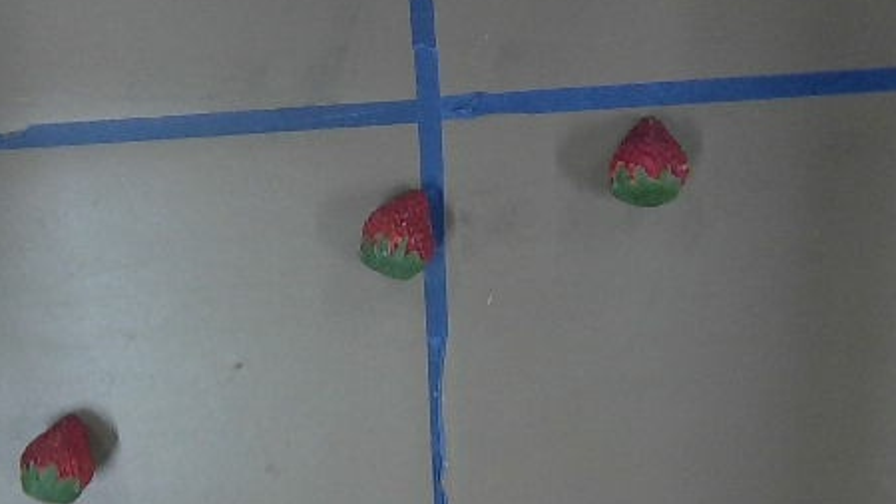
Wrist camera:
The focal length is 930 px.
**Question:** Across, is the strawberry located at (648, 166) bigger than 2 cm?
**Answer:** Yes.

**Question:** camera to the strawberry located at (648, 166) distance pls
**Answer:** 14.7 in.

